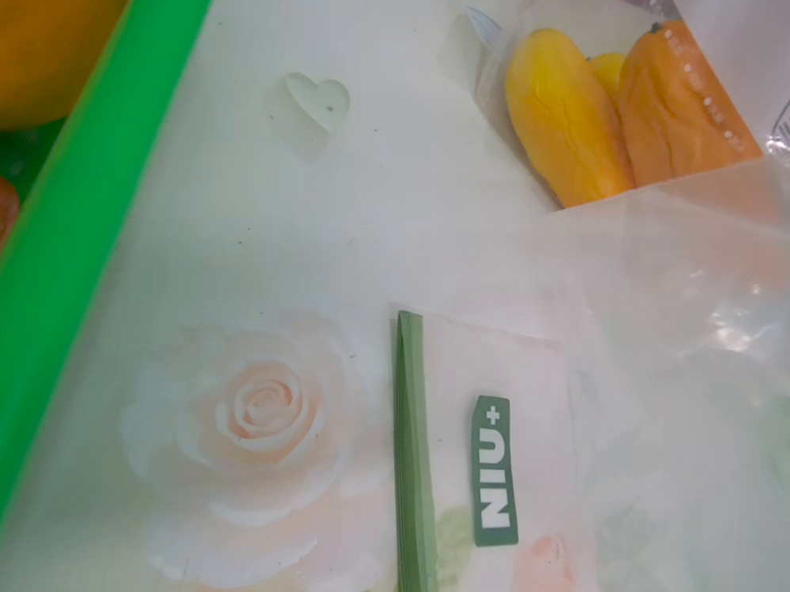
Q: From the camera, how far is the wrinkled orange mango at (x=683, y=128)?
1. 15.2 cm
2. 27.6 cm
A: 2.
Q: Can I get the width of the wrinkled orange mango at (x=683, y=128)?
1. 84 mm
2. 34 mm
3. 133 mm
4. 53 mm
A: 4.
